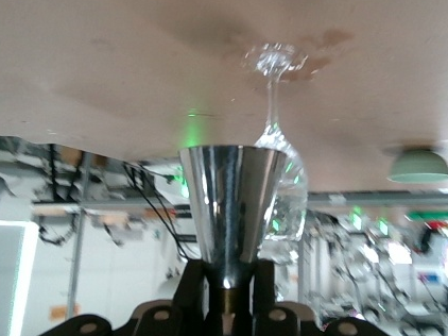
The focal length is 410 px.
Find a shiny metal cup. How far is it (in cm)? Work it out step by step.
Location: (234, 181)
Opposite edges: (232, 146), (232, 287)
Span in pixels = 287 − 146 = 141 px
Real span ≈ 5.0 cm
Distance from the camera = focal length × real span ÷ span in pixels = 410 × 5.0 ÷ 141 = 14.5 cm
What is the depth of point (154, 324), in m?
0.11
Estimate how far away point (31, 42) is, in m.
0.43
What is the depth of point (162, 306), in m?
0.12
